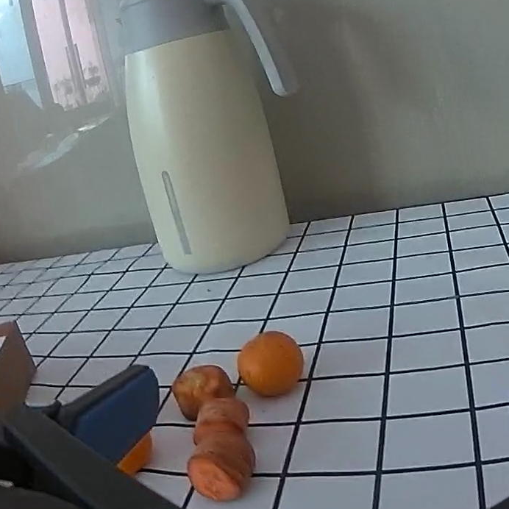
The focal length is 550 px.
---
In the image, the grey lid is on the left.
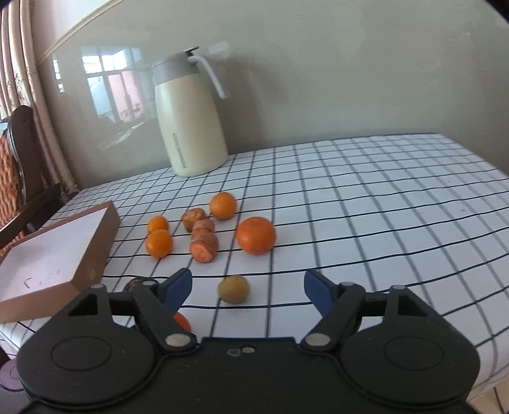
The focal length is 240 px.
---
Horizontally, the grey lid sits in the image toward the left.
